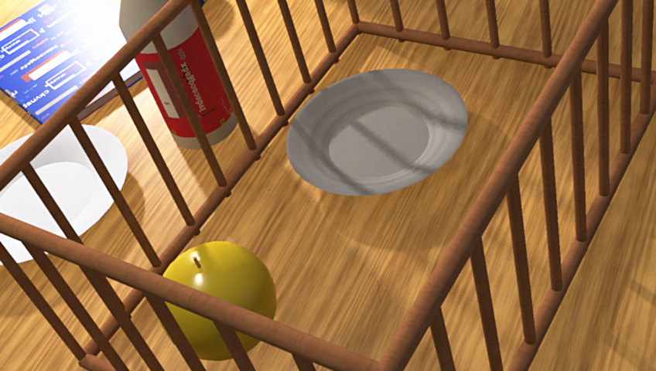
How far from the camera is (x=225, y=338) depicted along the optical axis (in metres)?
0.451

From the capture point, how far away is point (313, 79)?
2.680 feet

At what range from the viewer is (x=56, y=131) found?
573 mm

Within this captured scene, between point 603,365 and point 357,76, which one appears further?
point 357,76

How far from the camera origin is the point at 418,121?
2.481ft

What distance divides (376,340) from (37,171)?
1.290 ft

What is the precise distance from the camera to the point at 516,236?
49.5 cm

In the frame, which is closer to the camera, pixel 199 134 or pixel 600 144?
pixel 600 144

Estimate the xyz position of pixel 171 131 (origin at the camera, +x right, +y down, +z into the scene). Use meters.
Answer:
(-0.143, -0.049, 0.804)

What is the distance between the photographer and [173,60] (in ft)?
2.406

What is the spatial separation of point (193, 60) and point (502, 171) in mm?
369

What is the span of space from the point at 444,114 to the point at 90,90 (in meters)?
0.299

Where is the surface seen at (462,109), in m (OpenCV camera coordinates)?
(0.112, -0.063, 0.731)

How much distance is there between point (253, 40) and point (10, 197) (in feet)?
0.911

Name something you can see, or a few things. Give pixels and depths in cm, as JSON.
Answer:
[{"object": "plate", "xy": [377, 132], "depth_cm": 75.9}]

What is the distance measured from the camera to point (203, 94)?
767 mm

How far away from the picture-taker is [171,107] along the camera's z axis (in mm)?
771

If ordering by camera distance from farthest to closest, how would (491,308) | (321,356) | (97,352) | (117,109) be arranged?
(117,109), (97,352), (491,308), (321,356)
